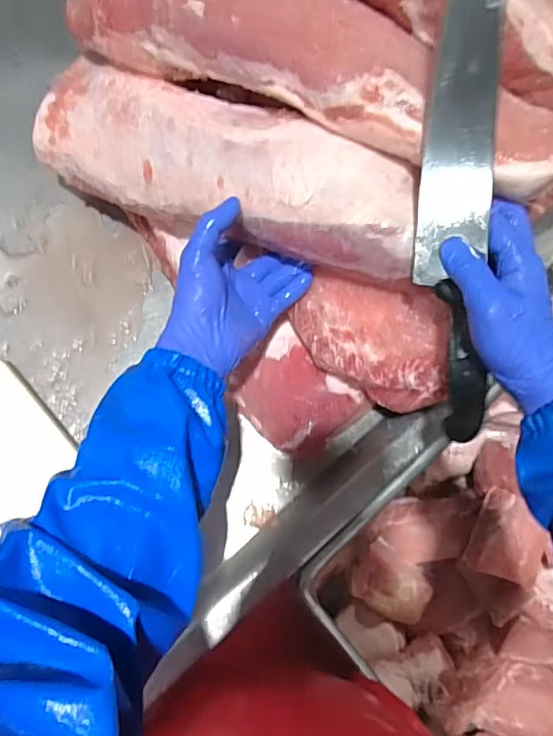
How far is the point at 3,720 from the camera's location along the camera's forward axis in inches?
8.99

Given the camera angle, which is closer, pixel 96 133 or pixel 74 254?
pixel 96 133

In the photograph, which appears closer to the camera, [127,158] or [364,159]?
[364,159]

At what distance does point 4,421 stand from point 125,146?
11.66 inches

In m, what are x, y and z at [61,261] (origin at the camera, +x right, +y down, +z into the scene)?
(-0.241, -0.120, 0.614)

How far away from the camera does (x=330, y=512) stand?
1.738 feet

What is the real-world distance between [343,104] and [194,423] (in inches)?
10.47

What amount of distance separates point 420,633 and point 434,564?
119mm

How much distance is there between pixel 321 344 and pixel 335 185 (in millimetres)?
144

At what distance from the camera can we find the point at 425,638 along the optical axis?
0.95 metres

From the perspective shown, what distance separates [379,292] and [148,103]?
0.27m

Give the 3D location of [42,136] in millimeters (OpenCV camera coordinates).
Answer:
(-237, -235, 556)

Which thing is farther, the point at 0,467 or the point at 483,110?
the point at 0,467

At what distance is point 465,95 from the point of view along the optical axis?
0.36 m

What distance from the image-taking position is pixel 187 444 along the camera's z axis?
37.2 centimetres

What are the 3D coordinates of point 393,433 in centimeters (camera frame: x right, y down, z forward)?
(11.7, 6.5, 55.0)

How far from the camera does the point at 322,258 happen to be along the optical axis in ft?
1.47

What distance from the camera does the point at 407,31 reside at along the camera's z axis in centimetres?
43.7

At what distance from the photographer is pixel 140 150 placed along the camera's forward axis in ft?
1.65

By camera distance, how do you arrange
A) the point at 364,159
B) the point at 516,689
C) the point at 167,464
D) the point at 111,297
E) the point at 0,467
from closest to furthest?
1. the point at 167,464
2. the point at 364,159
3. the point at 0,467
4. the point at 111,297
5. the point at 516,689

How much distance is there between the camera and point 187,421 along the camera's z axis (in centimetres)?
37.8

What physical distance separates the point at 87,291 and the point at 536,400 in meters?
0.46

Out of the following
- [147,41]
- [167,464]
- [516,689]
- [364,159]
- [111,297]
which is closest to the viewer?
[167,464]
